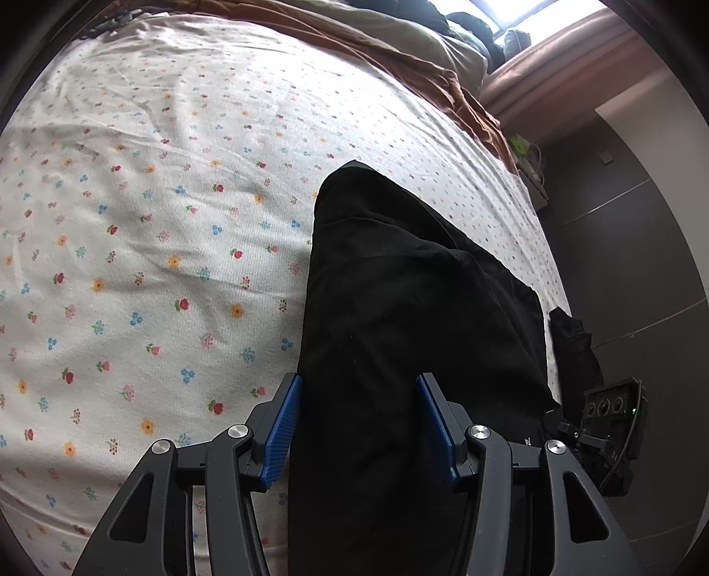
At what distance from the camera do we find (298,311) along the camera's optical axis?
149 millimetres

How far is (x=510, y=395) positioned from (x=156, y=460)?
7.23 inches

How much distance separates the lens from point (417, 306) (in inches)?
4.88

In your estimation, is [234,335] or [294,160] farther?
[294,160]

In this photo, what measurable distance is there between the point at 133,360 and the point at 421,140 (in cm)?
43.4

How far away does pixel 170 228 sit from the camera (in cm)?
12.0

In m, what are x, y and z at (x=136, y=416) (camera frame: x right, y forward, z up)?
(-0.097, 0.083, -0.047)

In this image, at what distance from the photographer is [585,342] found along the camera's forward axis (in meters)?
0.33

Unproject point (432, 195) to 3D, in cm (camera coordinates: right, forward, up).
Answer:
(9.1, 29.4, 13.4)

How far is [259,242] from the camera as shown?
0.15 meters

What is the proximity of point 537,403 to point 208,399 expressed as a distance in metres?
0.21

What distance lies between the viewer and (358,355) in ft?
0.35

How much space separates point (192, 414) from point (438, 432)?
0.10 meters

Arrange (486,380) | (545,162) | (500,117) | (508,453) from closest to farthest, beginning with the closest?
(508,453) → (486,380) → (500,117) → (545,162)

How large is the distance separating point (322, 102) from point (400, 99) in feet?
0.72

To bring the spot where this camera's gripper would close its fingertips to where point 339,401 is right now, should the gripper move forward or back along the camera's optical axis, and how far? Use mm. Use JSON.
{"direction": "back", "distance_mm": 28}

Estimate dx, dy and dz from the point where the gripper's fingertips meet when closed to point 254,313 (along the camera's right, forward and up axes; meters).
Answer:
(-0.052, 0.003, 0.032)

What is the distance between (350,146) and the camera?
0.24m

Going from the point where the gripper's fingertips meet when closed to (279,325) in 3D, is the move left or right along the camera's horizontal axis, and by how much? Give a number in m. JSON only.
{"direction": "left", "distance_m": 0.040}

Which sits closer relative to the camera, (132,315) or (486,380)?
(132,315)

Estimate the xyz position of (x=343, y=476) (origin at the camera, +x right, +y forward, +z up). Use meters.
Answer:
(-0.005, 0.091, -0.065)

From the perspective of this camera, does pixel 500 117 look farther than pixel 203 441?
Yes

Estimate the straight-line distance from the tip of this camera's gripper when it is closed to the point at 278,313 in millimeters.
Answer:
54

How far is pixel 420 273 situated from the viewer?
5.09 inches

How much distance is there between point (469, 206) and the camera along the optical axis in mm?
350

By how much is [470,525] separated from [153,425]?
12.3 centimetres

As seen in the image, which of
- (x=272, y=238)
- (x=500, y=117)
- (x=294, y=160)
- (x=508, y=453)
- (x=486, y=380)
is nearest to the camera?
(x=508, y=453)
